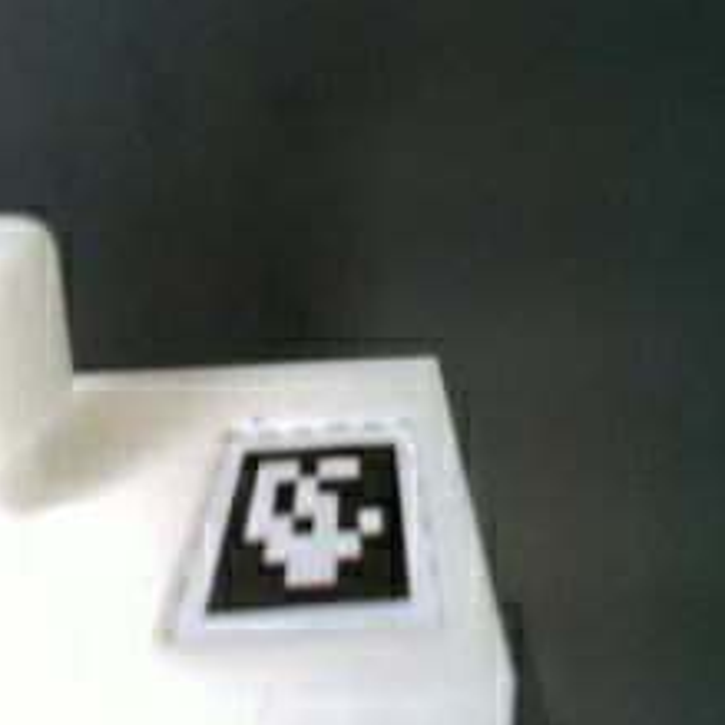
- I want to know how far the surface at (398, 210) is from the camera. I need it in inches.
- 5.3 in.
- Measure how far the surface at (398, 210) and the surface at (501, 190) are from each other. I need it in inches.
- 1.1 in.
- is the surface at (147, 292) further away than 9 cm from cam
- Yes.
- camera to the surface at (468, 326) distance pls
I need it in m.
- 0.142 m.
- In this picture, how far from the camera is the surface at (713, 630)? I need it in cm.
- 17.1 cm.
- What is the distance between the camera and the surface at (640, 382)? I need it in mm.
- 150 mm.
